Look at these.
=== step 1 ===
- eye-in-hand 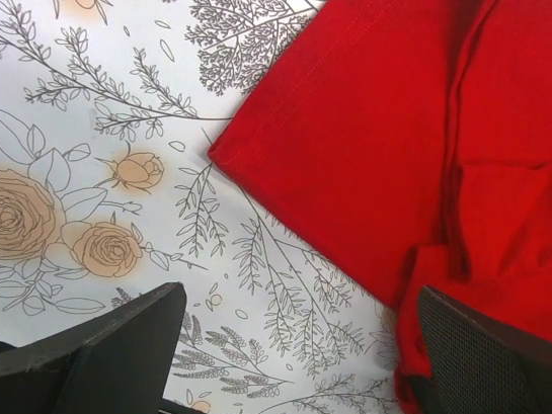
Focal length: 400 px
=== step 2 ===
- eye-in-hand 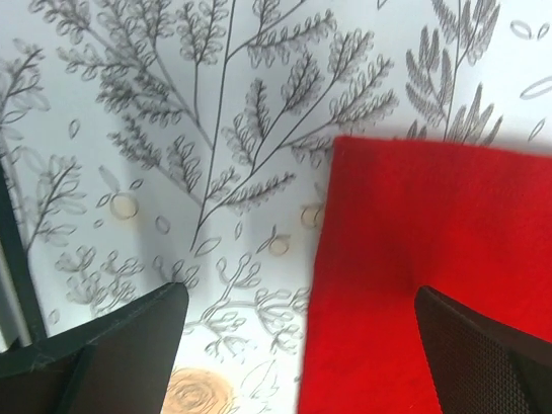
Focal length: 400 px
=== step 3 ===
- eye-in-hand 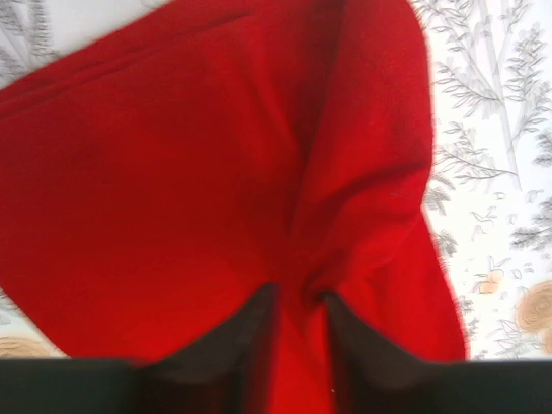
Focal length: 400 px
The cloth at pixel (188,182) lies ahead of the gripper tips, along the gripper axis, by 0.045 meters.
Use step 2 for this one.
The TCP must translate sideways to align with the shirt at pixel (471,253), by 0.066 meters to the right.
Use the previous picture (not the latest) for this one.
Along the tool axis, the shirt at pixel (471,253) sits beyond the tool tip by 0.014 meters.
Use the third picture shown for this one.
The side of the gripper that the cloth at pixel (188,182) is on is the left.
